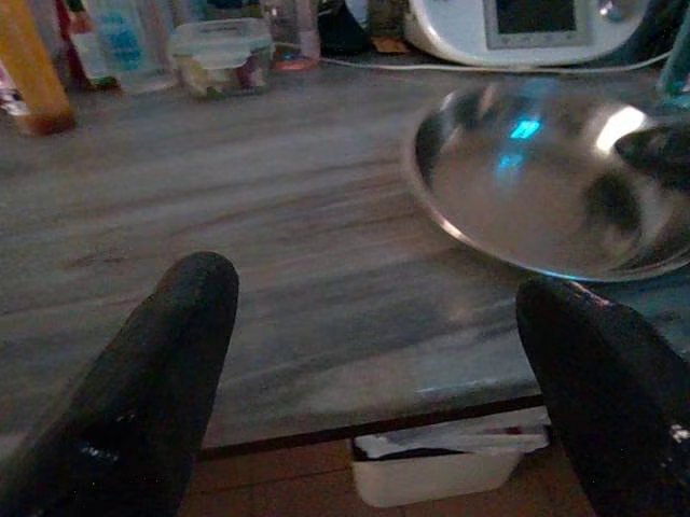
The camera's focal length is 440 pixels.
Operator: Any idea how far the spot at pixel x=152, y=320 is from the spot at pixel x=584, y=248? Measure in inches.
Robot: ~8.9 in
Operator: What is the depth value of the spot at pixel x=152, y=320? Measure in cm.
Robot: ~7.2 cm
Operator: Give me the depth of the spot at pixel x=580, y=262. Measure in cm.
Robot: ~22.3 cm
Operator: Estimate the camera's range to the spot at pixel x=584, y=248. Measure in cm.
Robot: ~23.3 cm
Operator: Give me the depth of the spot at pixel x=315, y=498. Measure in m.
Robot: ~0.819 m
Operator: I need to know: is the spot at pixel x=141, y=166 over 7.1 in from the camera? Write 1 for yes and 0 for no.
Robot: 1
